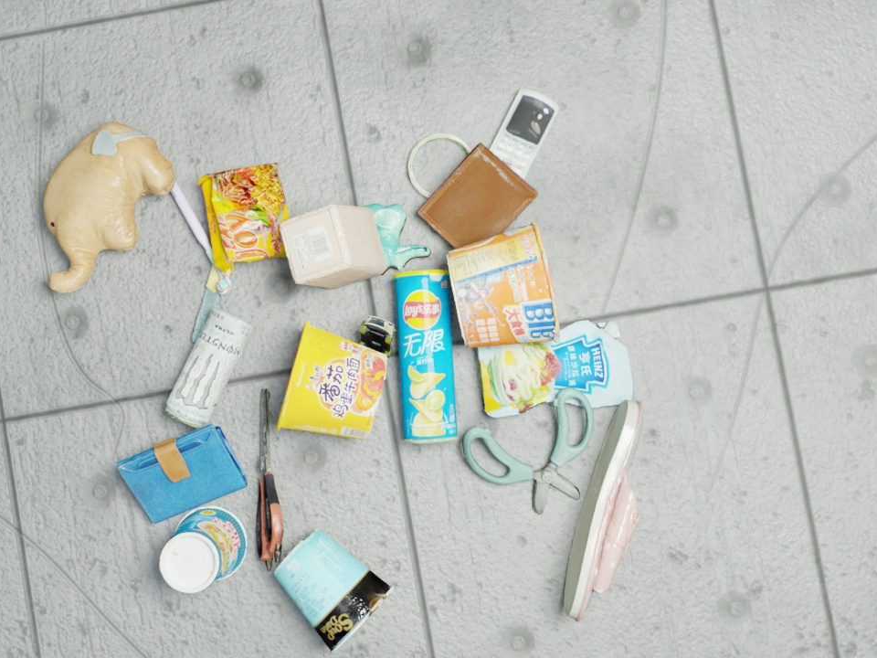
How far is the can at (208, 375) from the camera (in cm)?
105.7
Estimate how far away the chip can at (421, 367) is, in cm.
104.4
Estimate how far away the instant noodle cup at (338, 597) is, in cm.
102.5
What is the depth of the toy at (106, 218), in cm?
105.9
